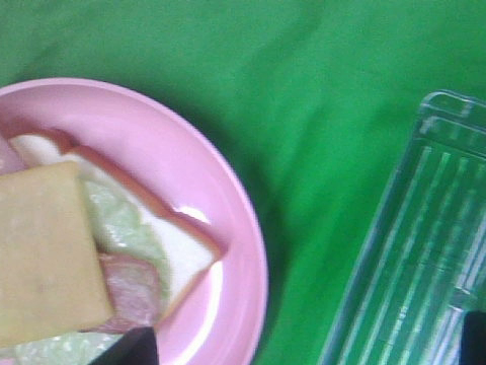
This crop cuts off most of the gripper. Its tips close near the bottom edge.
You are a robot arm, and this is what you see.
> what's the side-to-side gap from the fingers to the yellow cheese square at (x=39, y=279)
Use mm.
131 left
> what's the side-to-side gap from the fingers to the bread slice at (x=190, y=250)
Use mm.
55 left
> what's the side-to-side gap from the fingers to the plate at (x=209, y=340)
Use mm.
49 left
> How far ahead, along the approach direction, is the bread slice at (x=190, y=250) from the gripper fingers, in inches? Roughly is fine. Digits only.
6
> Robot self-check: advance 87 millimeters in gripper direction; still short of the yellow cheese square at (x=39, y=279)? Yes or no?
yes
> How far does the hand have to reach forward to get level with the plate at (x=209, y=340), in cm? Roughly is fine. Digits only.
15
